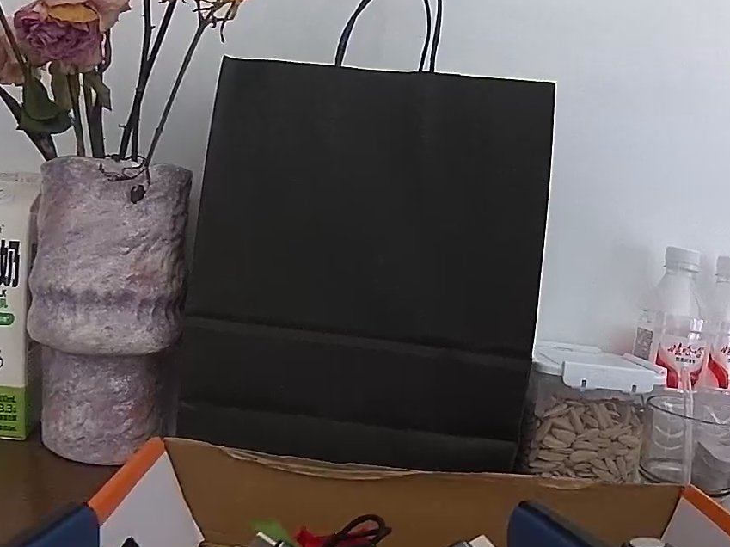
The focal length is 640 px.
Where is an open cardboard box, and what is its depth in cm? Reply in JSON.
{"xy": [422, 504], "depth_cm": 35.6}
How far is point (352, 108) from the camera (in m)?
0.44
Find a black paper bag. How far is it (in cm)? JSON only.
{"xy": [371, 255], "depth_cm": 45.1}
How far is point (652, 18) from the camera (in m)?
0.49
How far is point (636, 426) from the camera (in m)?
0.45
